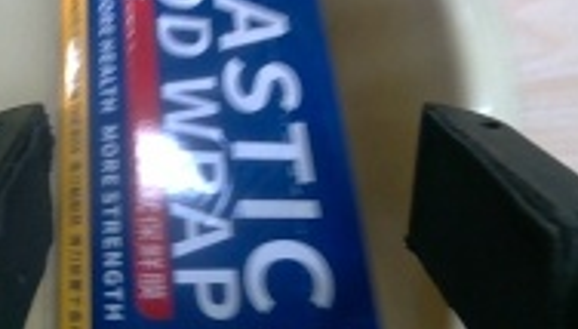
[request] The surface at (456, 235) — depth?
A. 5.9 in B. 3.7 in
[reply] B.
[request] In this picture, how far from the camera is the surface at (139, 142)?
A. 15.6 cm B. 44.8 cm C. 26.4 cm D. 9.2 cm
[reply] D.
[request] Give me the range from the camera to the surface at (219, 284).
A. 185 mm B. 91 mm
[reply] B.
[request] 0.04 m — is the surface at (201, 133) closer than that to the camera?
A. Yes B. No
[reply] B.
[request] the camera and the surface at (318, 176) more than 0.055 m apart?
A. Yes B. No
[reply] A.
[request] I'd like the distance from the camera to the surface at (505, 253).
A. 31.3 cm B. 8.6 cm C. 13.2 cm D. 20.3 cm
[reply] B.
